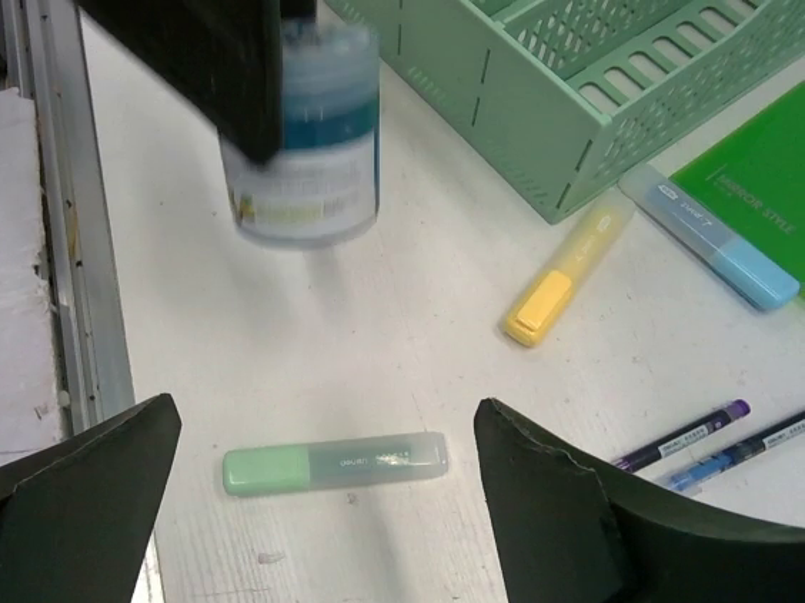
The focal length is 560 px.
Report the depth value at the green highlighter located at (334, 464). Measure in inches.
About 11.5 in.
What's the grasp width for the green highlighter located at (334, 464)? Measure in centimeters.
About 2.5 cm.
